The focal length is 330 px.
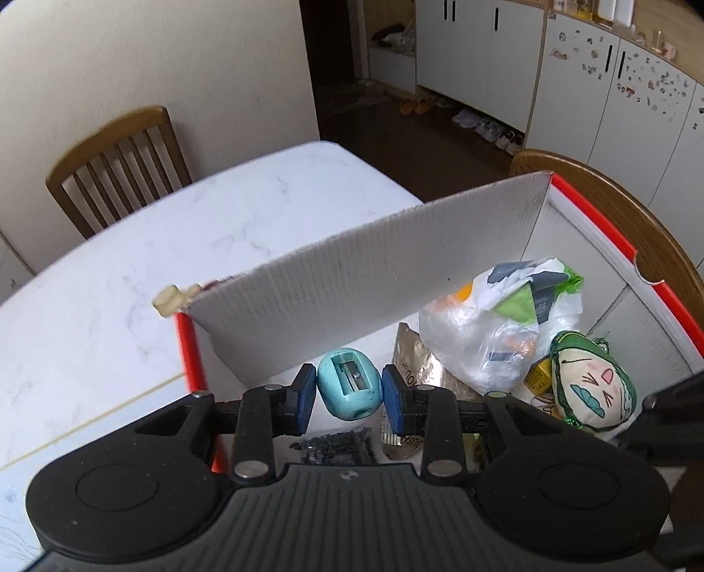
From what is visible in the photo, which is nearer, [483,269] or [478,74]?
[483,269]

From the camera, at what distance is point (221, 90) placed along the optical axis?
2.937 ft

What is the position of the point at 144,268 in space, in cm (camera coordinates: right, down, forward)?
(-24.6, -3.1, 34.2)

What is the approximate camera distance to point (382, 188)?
0.387m

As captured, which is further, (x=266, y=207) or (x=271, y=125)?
(x=271, y=125)

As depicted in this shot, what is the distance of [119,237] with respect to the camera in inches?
15.13

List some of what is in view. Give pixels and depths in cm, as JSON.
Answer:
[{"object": "cardboard box", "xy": [361, 281], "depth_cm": 21.5}, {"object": "plastic bag", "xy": [497, 325], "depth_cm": 17.5}, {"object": "teal pencil sharpener", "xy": [349, 387], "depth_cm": 14.1}, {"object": "plush face toy", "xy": [594, 387], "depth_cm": 14.4}, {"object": "gold foil packet", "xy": [416, 358], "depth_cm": 21.2}, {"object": "tabletop", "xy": [185, 229], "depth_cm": 37.5}]

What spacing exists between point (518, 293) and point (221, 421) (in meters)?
0.160

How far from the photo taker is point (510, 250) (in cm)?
27.2

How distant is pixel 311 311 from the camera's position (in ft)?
0.703

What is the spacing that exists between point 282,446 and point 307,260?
13.4 centimetres

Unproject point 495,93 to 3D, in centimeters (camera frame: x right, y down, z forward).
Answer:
(88.4, -121.8, 159.1)

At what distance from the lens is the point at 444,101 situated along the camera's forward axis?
2.128m

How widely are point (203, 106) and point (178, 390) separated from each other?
1.023 m

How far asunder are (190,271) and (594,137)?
1.812 metres

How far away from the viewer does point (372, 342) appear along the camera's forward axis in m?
0.262

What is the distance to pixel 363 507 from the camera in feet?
0.162
